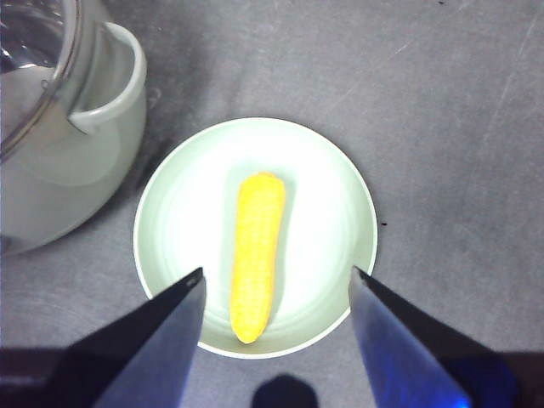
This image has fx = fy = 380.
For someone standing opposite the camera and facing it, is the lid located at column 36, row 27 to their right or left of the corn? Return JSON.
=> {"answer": "right"}
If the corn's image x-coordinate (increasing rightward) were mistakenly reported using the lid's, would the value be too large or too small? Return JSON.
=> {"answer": "too small"}
